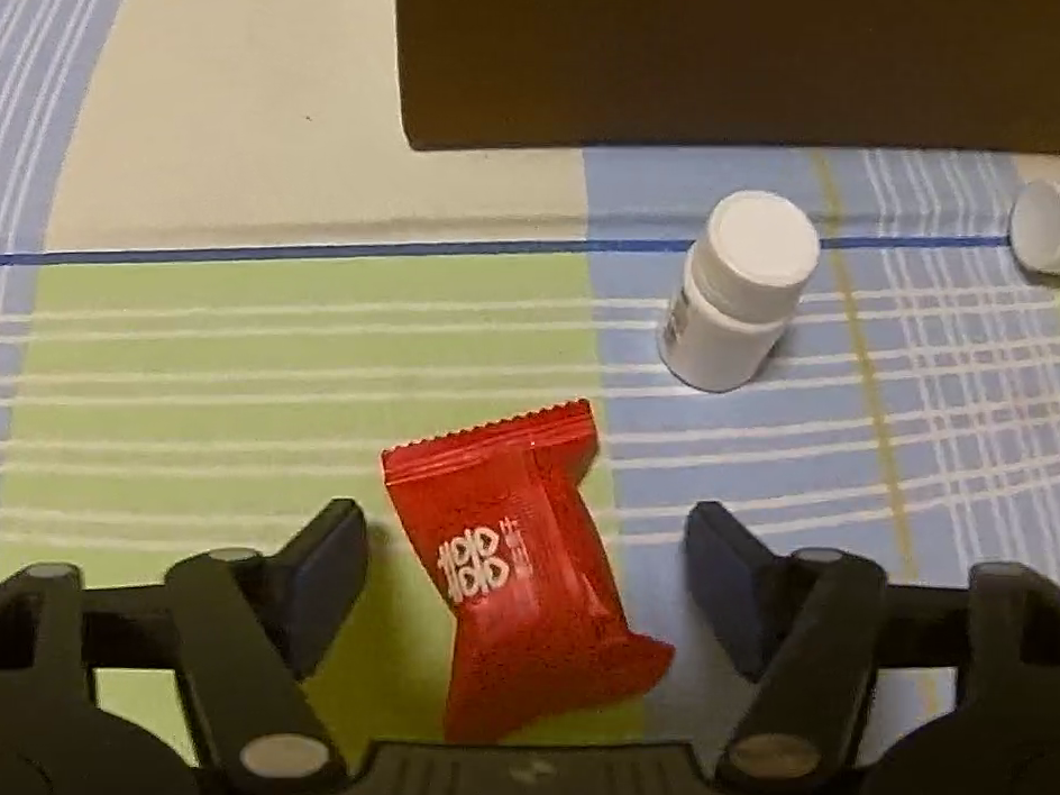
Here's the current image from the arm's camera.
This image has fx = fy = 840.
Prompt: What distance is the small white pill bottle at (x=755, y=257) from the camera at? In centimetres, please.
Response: It's about 16 centimeters away.

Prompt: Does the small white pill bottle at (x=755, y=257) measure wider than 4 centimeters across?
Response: no

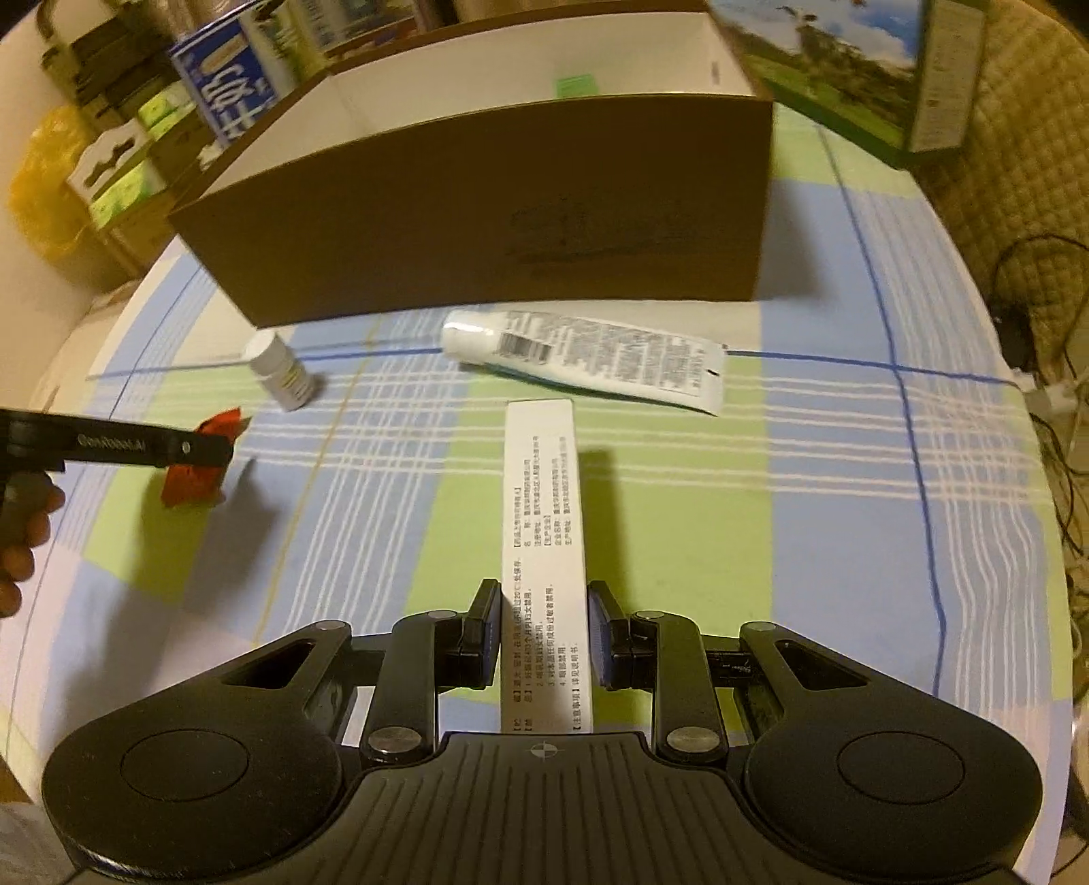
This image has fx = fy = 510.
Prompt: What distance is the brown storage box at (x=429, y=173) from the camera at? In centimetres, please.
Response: It's about 20 centimeters away.

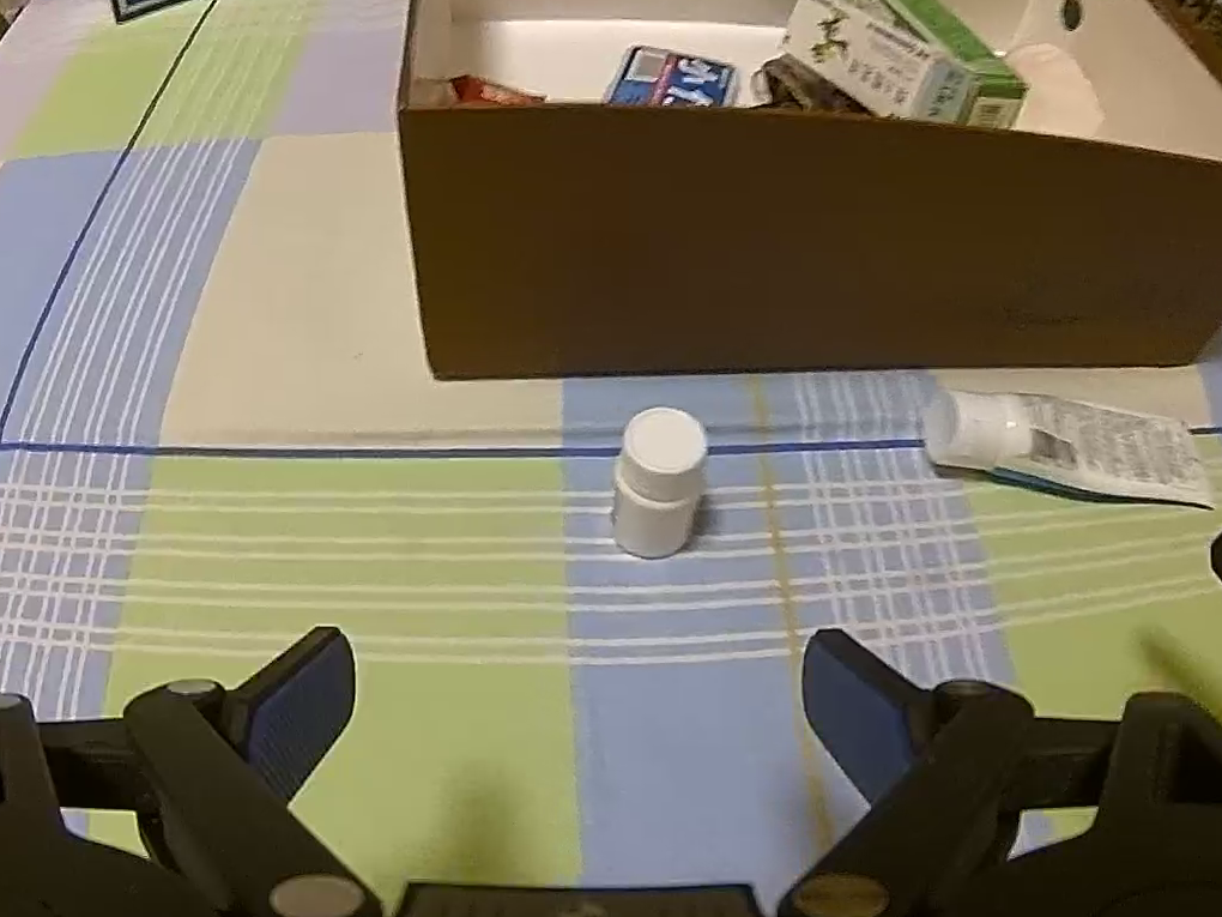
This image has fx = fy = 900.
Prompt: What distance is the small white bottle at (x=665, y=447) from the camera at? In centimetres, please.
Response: It's about 26 centimeters away.

